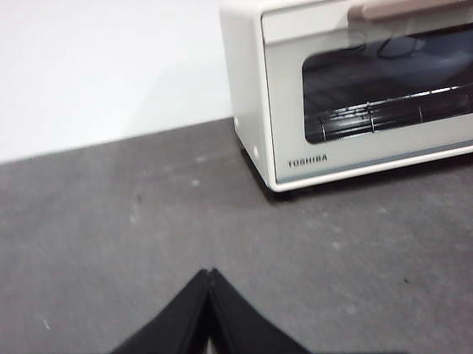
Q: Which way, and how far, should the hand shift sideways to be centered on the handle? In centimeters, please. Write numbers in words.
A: Thirteen centimetres right.
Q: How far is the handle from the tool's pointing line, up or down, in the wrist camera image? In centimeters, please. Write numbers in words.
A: Eleven centimetres up.
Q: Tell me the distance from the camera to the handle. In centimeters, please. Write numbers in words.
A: Thirty-one centimetres.
